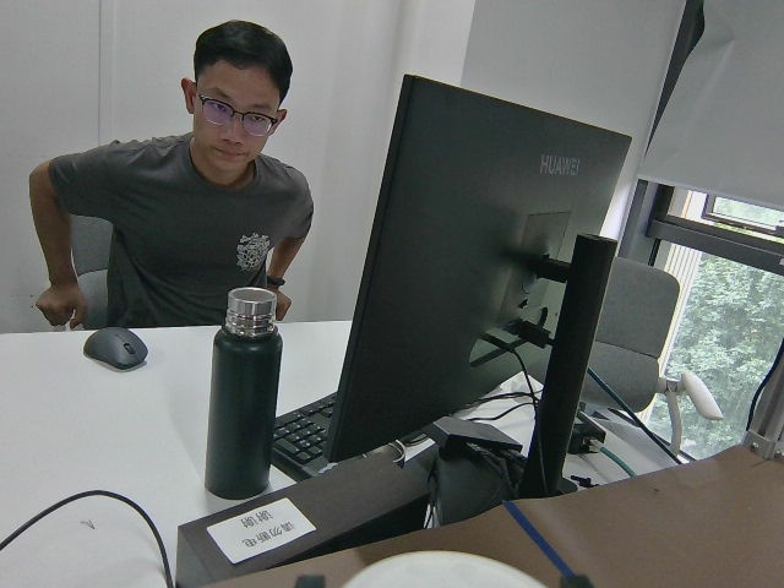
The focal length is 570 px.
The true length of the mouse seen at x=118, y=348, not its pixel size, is 0.093 meters.
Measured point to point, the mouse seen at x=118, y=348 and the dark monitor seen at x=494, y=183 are 0.644 meters apart.
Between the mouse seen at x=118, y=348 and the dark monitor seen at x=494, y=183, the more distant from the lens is the mouse.
